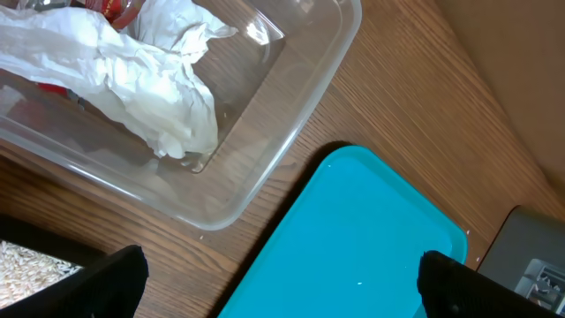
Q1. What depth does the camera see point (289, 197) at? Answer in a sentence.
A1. The distance between the lens and point (289, 197) is 31.0 centimetres.

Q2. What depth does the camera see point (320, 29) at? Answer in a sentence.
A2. The distance between the lens and point (320, 29) is 22.5 centimetres.

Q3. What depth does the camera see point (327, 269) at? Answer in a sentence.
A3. The distance between the lens and point (327, 269) is 34.4 centimetres.

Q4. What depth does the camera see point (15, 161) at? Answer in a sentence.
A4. The distance between the lens and point (15, 161) is 21.5 centimetres.

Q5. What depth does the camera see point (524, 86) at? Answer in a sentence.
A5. The distance between the lens and point (524, 86) is 35.7 centimetres.

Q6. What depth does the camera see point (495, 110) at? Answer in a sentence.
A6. The distance between the lens and point (495, 110) is 41.3 centimetres.

